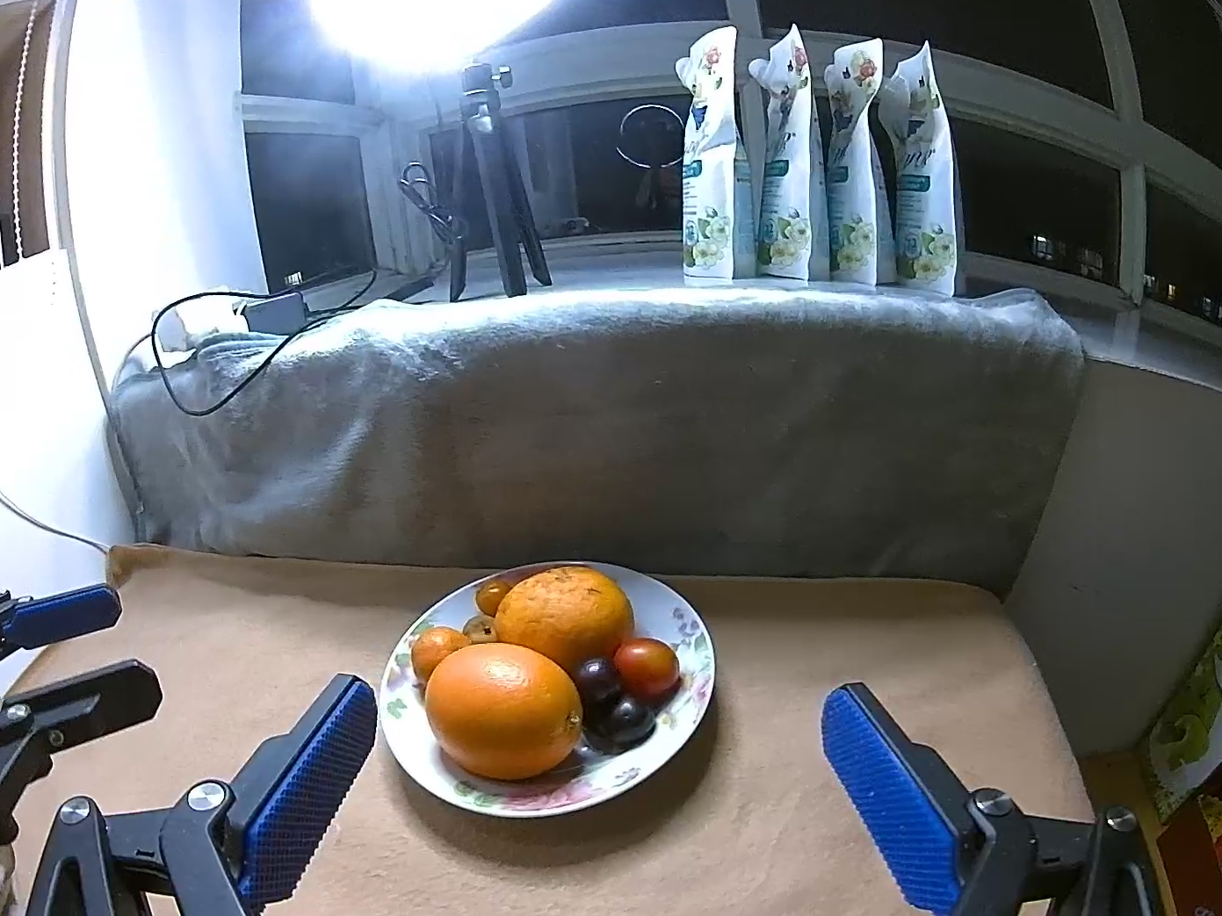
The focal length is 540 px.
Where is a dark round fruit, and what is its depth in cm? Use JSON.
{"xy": [627, 722], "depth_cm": 24.1}
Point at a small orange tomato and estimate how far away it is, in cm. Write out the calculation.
Pixel: (647, 663)
Edge pixels: (635, 638), (662, 695)
Size in the image = sqrt((662 - 635)^2 + (695 - 638)^2) = 63 px
Real size: about 3.2 cm
Depth = focal length * real size / size in the image = 540 * 3.2 / 63 = 27.4 cm
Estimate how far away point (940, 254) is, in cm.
33.2
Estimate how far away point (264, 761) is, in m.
0.073
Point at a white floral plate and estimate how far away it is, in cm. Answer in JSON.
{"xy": [589, 778], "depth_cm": 22.8}
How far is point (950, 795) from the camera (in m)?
0.064
